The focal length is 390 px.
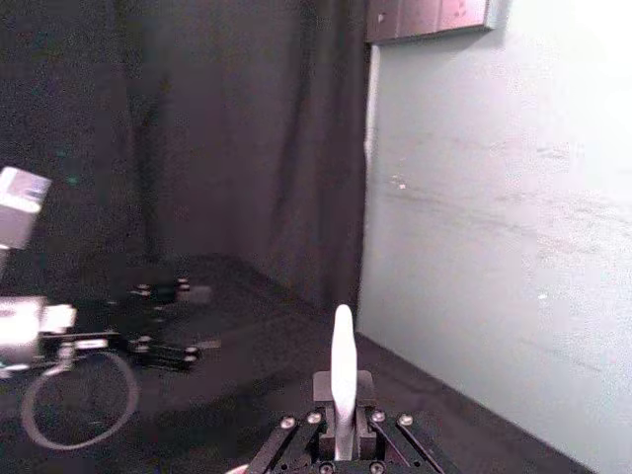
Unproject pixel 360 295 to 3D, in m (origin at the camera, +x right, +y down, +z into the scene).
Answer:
(0.113, 0.145, 0.971)

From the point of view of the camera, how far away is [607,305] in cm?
58.8

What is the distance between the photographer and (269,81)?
778 mm

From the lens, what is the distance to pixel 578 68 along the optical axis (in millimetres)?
567

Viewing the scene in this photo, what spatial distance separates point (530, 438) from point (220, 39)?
0.77 meters

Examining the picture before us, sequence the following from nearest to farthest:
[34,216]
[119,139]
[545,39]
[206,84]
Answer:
[34,216]
[545,39]
[119,139]
[206,84]

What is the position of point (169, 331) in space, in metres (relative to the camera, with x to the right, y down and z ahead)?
(-0.213, 0.137, 0.565)

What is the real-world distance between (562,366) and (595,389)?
5.3cm

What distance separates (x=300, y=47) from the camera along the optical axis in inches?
30.78

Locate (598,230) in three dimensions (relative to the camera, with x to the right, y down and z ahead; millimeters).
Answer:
(427, -11, 581)

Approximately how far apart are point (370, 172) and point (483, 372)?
481mm

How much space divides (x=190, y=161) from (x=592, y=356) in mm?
784

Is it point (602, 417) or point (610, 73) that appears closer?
point (610, 73)

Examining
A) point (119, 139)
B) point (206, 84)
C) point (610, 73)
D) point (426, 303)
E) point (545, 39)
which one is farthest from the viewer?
point (426, 303)

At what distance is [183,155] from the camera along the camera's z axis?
0.76 meters

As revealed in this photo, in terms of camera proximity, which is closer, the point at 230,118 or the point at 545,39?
the point at 545,39

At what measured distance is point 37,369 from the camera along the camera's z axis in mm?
467

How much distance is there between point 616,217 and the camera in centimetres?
56.2

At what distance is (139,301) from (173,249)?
44.8 cm

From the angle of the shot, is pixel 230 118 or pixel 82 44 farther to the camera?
pixel 230 118

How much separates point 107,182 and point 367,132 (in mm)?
532

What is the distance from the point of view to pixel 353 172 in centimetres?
86.1

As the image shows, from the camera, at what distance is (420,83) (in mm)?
762
